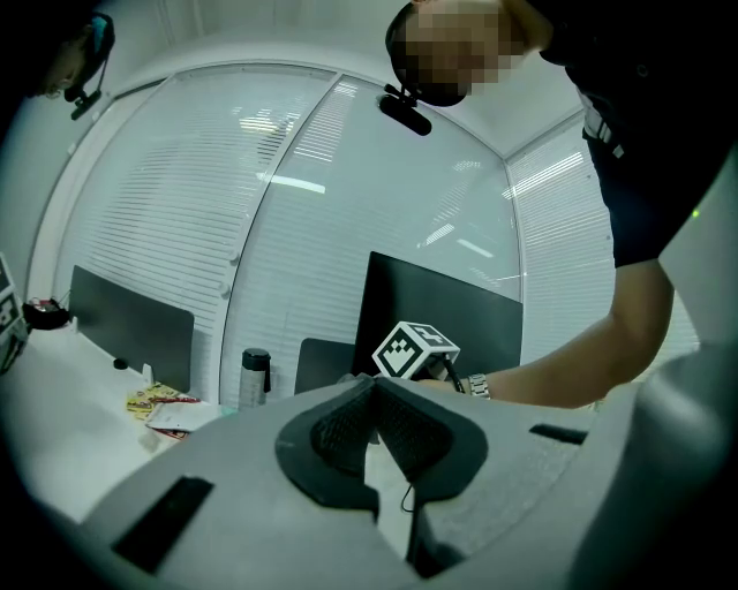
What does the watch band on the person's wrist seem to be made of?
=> It seems to be made of silver-coloured metal links.
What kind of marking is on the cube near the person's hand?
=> Black and white square marker patterns
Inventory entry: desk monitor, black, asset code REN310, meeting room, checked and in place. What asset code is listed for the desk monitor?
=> REN310
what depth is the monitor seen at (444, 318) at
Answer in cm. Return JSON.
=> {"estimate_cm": 39.0}
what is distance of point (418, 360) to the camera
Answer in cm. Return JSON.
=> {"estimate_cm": 18.5}
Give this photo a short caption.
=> Gripper's view of an office desk
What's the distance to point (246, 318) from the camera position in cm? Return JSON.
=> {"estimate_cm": 42.3}
